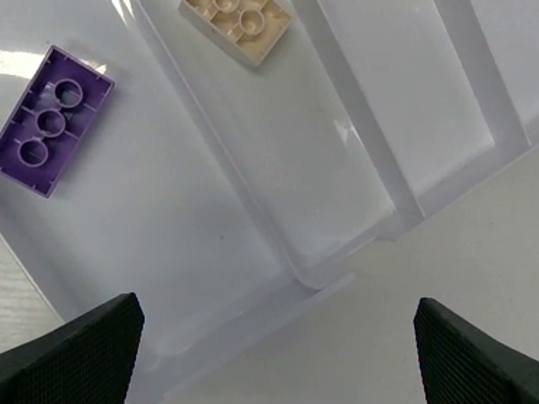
[request] Calculate the distance from the purple brick at <46, 129> to the white tray at <477, 21>. Use inches.
[reply] About 9 inches, straight-line.
